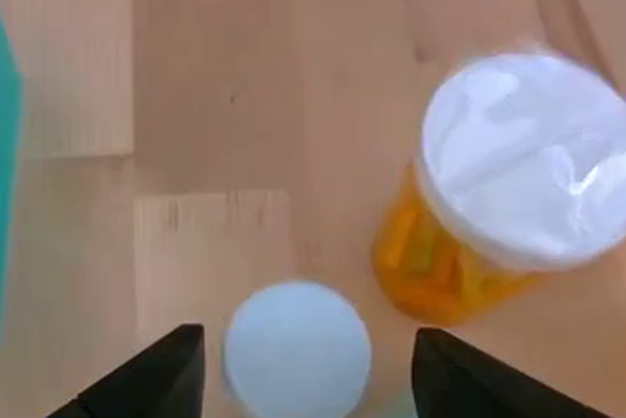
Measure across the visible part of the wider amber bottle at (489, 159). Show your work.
Physical span ~ 4.2 cm
Edge pixels: (451, 78), (542, 271)
Apparent span = sqrt((542 - 451)**2 + (271 - 78)**2) = 213 px
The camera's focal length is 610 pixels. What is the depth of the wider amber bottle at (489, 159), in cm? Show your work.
Distance from the camera = focal length * physical span / apparent span = 610 * 4.2 / 213 = 12.0 cm
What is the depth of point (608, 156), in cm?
11.7
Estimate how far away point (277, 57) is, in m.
0.20
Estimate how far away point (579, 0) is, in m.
0.21
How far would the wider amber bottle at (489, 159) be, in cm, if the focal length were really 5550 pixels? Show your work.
Distance from the camera = focal length * physical span / apparent span = 5550 * 4.2 / 213 = 109.4 cm
